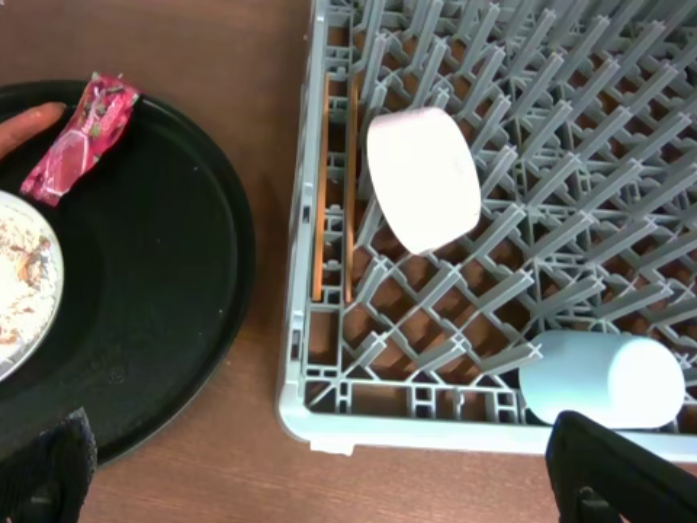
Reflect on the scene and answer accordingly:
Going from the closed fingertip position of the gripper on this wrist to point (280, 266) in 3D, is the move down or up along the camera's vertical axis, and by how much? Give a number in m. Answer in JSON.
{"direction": "up", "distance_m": 0.030}

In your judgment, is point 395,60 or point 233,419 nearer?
point 233,419

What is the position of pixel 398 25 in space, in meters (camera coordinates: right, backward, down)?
(0.056, -0.541, -0.270)

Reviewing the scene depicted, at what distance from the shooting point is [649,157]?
504mm

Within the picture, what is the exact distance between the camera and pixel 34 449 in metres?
0.073

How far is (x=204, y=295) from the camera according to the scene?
39.6cm

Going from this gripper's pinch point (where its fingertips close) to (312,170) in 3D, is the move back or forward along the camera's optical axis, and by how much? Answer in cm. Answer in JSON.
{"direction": "forward", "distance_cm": 24.7}

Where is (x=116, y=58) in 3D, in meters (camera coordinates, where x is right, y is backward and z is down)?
(-0.247, -0.482, -0.216)

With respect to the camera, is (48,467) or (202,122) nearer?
(48,467)

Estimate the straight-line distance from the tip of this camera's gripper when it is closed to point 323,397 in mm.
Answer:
280

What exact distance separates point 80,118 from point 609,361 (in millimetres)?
473

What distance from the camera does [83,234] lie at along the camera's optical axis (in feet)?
1.315

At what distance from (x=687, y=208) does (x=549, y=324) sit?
0.646 feet

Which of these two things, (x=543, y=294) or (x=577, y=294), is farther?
(x=543, y=294)

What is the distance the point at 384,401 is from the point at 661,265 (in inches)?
12.05

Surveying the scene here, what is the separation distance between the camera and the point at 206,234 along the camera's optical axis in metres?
0.416

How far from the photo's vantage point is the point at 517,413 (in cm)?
38.0

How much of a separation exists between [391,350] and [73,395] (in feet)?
0.838

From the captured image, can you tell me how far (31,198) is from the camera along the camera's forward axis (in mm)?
406

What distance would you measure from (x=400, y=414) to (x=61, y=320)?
0.937ft

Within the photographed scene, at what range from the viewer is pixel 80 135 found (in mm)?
415

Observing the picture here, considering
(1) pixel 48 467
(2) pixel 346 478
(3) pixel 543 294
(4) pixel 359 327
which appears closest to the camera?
(1) pixel 48 467

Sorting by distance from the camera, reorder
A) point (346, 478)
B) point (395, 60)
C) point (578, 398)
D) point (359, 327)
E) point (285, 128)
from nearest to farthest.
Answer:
point (578, 398) < point (346, 478) < point (359, 327) < point (285, 128) < point (395, 60)

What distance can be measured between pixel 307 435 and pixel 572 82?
1.518 feet

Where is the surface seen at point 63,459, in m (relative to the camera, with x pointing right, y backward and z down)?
(-0.052, -0.082, 0.036)

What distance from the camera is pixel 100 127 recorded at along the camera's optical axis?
42.2 centimetres

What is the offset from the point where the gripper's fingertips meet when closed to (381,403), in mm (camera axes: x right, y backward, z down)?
(32, -281, 77)
